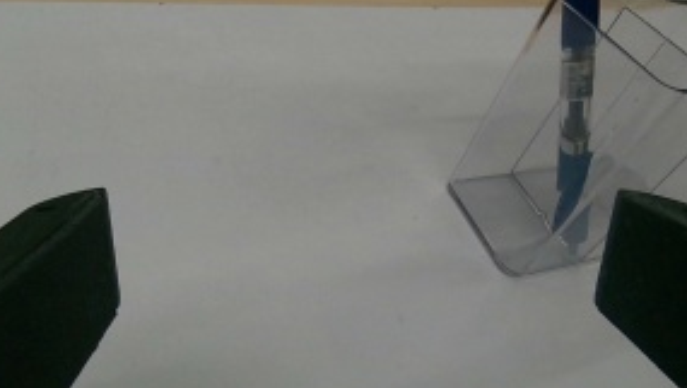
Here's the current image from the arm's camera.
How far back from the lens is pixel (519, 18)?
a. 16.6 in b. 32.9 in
a

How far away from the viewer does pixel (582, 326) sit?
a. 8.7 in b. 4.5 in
a

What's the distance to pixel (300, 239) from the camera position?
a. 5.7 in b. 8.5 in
b

